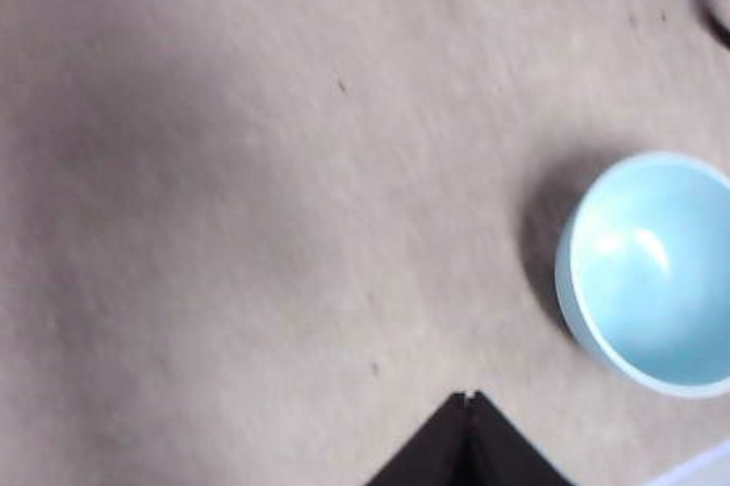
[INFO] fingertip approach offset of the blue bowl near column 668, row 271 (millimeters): 268
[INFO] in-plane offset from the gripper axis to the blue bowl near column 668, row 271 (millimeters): 112 to the right, 67 down
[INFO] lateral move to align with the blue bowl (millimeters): 112 to the right
